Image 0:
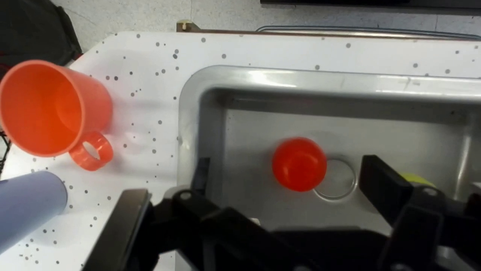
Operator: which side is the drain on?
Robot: right
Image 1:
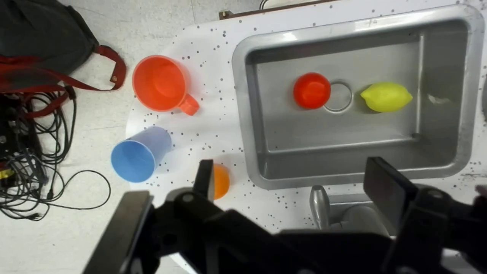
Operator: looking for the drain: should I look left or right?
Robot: right
